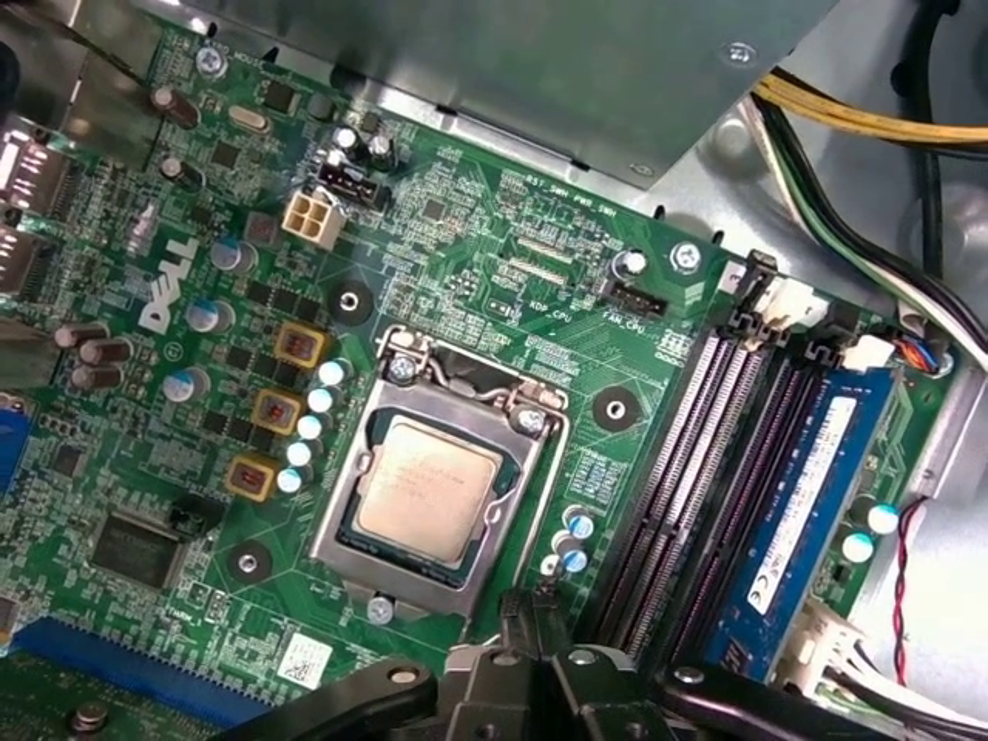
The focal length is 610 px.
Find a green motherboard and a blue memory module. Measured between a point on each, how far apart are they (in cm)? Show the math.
Green motherboard: at (485, 255), depth ≈ 15.9 cm
Blue memory module: at (794, 531), depth ≈ 14.0 cm
Offset across the image ≈ 9.8 cm
Depth offset = 15.9 - 14.0 = 1.9 cm
Straight-line distance = √(offset across the image² + depth offset²) = √(9.8² + 1.9²) = 10.0 cm
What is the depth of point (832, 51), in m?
0.17
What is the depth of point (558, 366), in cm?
16.1
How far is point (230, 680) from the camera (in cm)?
16.5
